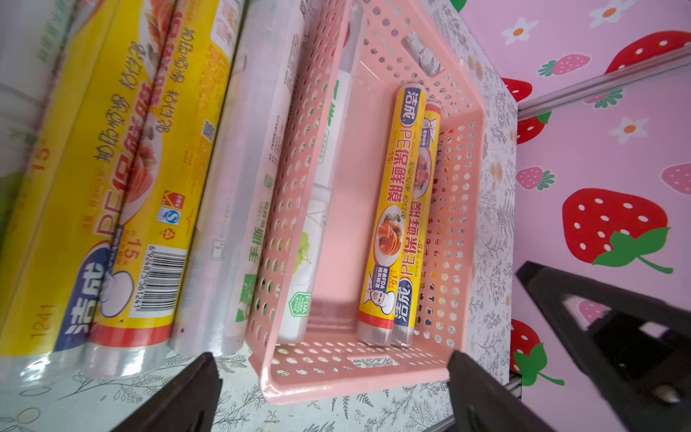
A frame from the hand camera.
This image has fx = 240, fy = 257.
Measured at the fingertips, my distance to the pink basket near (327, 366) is 11 centimetres.
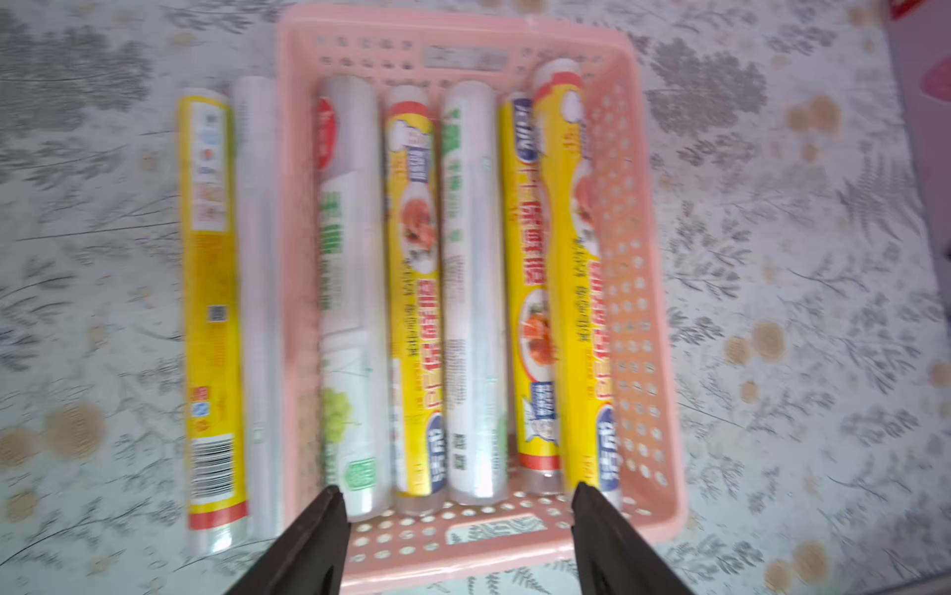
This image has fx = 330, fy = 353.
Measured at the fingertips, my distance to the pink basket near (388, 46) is 27 centimetres.
